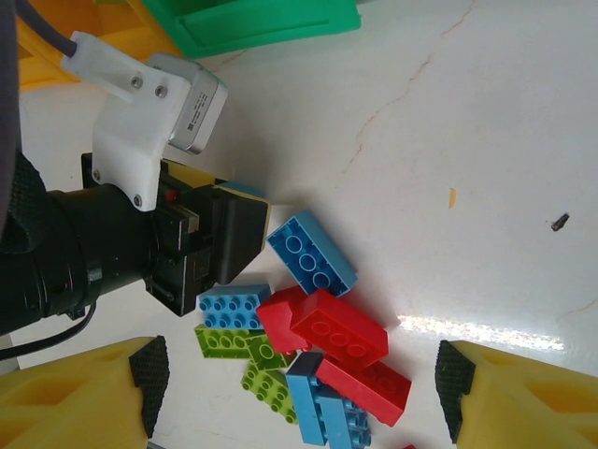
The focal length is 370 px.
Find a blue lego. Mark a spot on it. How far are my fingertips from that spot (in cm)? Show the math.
Where the fingertips would meet: pixel (302, 356), depth ≈ 9.4 cm
Blue lego: pixel (311, 253), depth ≈ 25.6 cm
Ahead = object depth - fingertip depth = 25.6 - 9.4 = 16.2 cm
Right of the fingertips ≈ 0.9 cm
Down from the fingertips ≈ -1.4 cm
Total distance = √(ahead² + right² + down²) = √(16.2² + 0.9² + (-1.4)²) = 16.3 cm
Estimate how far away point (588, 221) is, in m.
0.20
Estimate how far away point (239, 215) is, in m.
0.21
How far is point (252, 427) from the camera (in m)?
0.36
